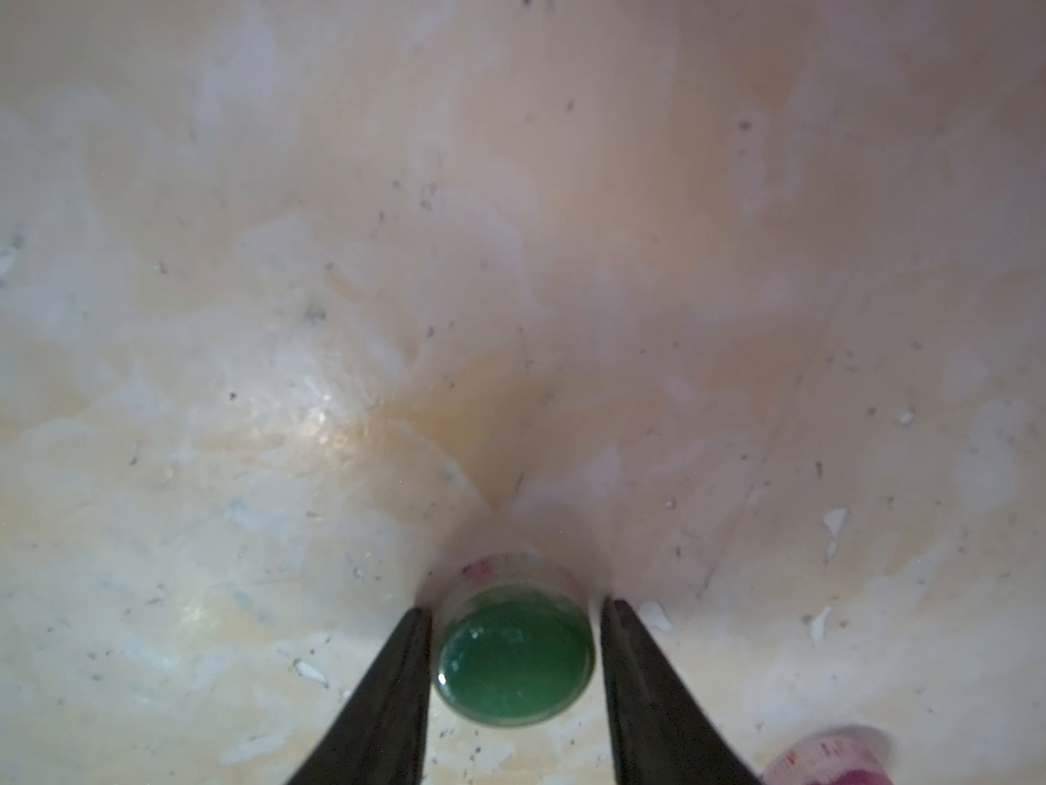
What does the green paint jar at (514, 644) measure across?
31 millimetres

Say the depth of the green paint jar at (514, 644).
85 millimetres

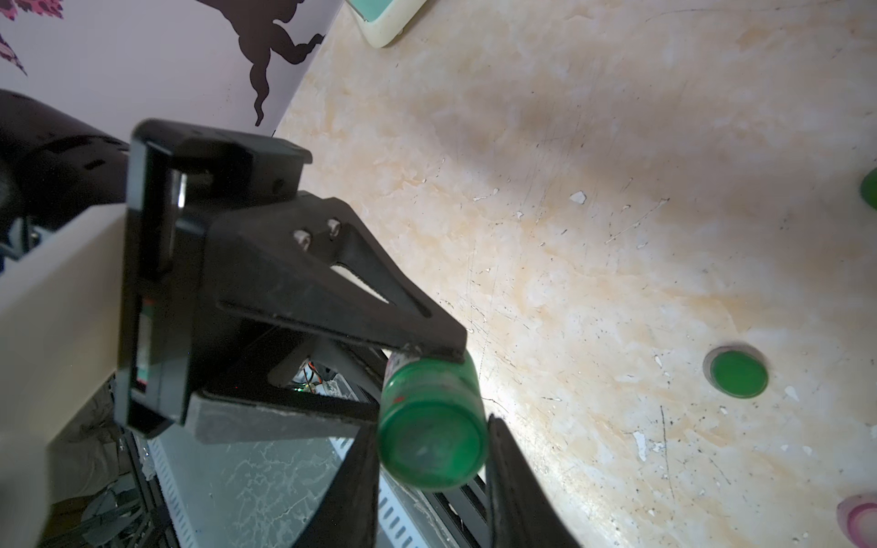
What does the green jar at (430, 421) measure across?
30 millimetres

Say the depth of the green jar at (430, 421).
86 millimetres

